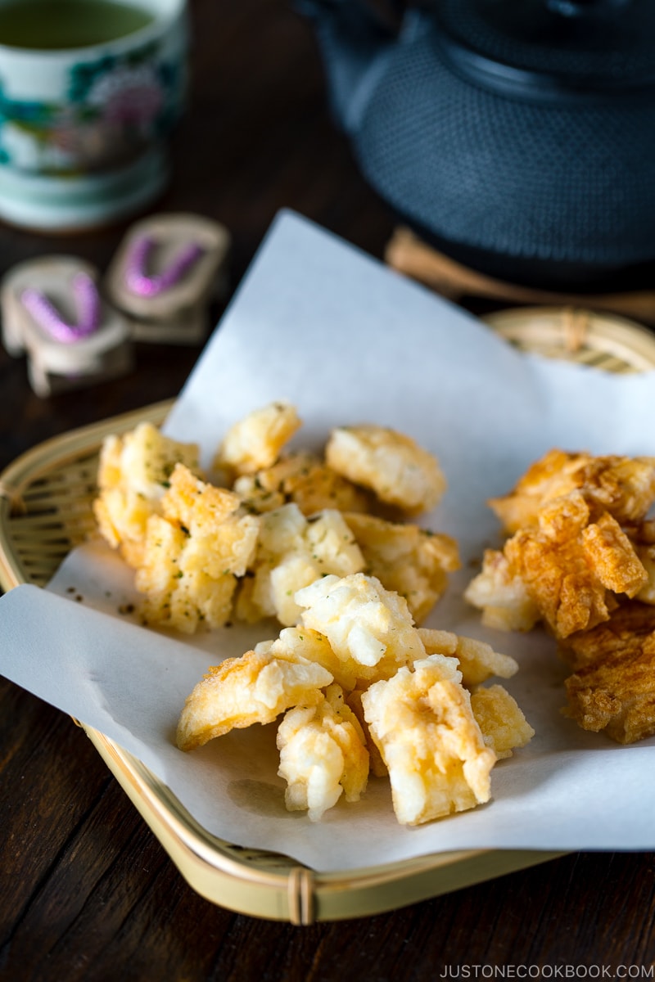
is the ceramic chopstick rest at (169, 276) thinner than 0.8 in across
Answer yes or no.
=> No.
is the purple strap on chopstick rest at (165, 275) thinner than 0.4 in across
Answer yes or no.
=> No.
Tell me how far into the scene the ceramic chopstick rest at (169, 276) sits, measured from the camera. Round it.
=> 20 in.
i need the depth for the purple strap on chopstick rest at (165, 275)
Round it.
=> 20 in.
